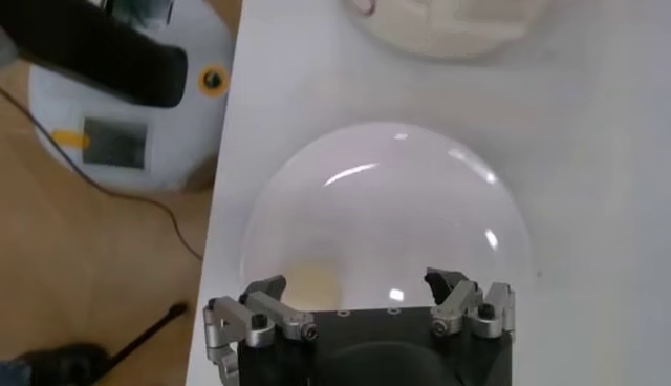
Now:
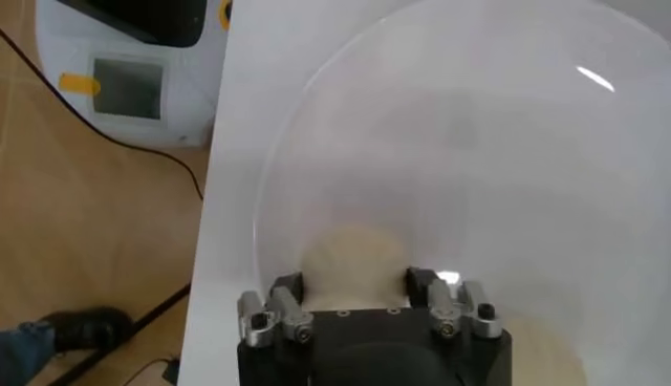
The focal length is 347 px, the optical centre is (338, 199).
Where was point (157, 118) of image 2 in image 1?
[141, 167]
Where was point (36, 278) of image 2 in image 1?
[10, 318]
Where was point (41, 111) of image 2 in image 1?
[22, 159]
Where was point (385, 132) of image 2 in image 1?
[322, 202]
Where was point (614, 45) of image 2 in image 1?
[451, 150]
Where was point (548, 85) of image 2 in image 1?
[418, 172]
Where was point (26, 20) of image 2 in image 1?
[12, 77]
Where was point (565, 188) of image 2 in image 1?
[432, 232]
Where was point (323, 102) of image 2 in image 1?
[283, 186]
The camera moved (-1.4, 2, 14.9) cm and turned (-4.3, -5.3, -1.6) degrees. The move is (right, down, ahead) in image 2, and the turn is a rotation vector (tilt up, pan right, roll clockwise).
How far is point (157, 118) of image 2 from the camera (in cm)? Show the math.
Match in image 1: (141, 167)
Lens distortion: small
With the camera's turn undone = (141, 167) rotated by (4.3, 5.3, 1.6) degrees = (181, 138)
Shift in x = 181 - 157 = 24 px
Pixels from centre = 181 - 338 = -157 px
Depth = (focal length × move right - pixels from centre × move ahead) / shift = (347 × (-1.4) - (-157) × 14.9) / 24 = (-485.8 - (-2339.3)) / 24 = 1853.5 / 24 = 77.2 cm
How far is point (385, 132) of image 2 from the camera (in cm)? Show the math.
Match in image 1: (322, 202)
Lens distortion: small
With the camera's turn undone = (322, 202) rotated by (4.3, 5.3, 1.6) degrees = (354, 176)
Shift in y = 176 - 132 = 44 px
Pixels from centre = 176 - 199 = -23 px
Depth = (focal length × move down - pixels from centre × move ahead) / shift = (347 × 2 - (-23) × 14.9) / 44 = (694 - (-342.7)) / 44 = 1036.7 / 44 = 23.6 cm
